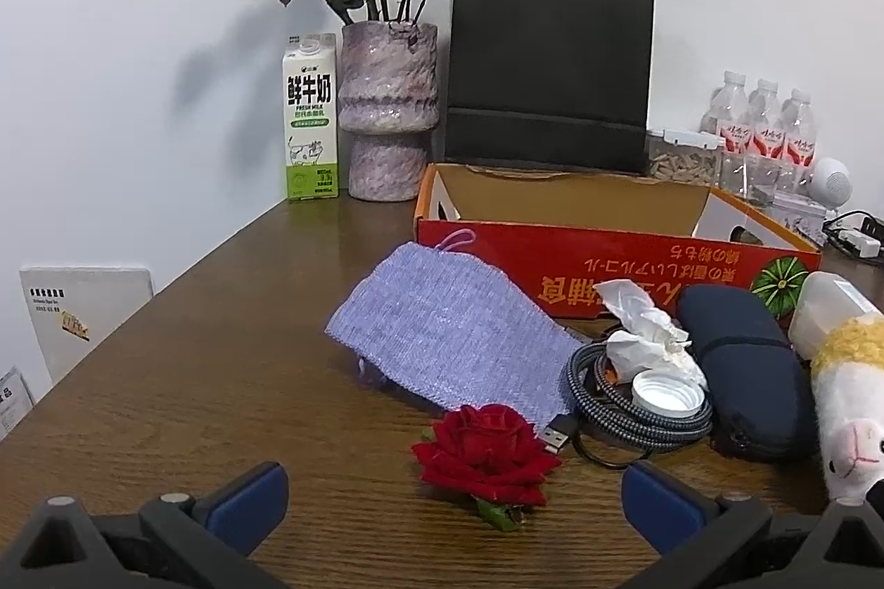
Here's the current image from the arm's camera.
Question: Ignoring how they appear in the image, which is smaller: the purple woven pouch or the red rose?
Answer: red rose

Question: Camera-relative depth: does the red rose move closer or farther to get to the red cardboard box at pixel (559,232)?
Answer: farther

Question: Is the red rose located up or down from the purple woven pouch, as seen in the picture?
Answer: down

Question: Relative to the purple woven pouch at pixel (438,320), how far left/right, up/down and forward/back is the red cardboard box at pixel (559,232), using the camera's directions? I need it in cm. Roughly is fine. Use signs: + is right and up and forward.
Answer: (8, 6, 5)

